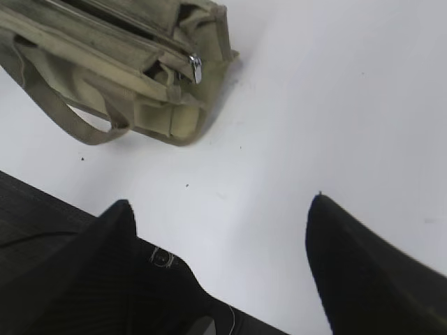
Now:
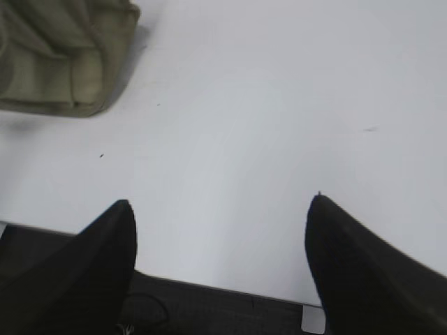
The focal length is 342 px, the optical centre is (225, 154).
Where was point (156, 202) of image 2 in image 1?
[226, 238]
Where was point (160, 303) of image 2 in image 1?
hidden
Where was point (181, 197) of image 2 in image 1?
[246, 240]
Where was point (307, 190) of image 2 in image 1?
hidden
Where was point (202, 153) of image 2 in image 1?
[269, 204]
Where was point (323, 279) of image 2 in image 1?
on the gripper
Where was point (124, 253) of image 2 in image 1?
on the gripper
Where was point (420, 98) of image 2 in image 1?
out of view
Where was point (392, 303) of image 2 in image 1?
on the gripper
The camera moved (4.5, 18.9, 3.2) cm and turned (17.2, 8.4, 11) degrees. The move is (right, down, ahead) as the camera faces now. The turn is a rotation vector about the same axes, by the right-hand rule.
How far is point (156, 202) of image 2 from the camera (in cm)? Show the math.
In image 1: (226, 238)
Lens distortion: small
Corrected for the turn = (226, 238) rotated by (-17.2, -8.4, -11) degrees = (201, 363)
Disparity in y = 363 - 202 = 161 px
Pixels from centre = 363 - 154 = 209 px
Depth = (focal length · move down - pixels from centre · move ahead) / disparity = (342 · 18.9 - 209 · 3.2) / 161 = (6463.8 - 668.8) / 161 = 5795 / 161 = 36.0 cm
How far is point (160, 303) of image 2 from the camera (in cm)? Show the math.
In image 1: hidden, so can't triangulate
Depth by eye ≈ 102.5 cm
